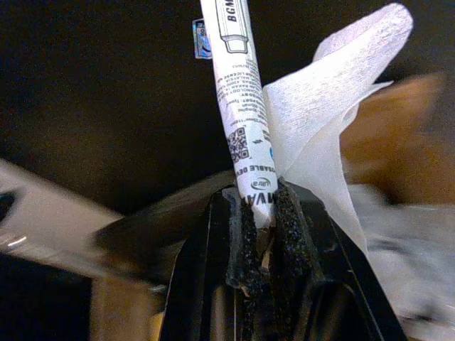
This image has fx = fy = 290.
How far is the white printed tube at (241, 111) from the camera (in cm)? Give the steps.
Actual span ≈ 1.6 cm
Opposite edges: (222, 115), (265, 108)
Span in the image = √((265 - 222)² + (115 - 108)²) = 44 px
Depth = focal length × actual span / span in the image = 290 × 1.6 / 44 = 10.5 cm
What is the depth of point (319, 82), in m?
0.11
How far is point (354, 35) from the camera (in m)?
0.11
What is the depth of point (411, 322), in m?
0.23
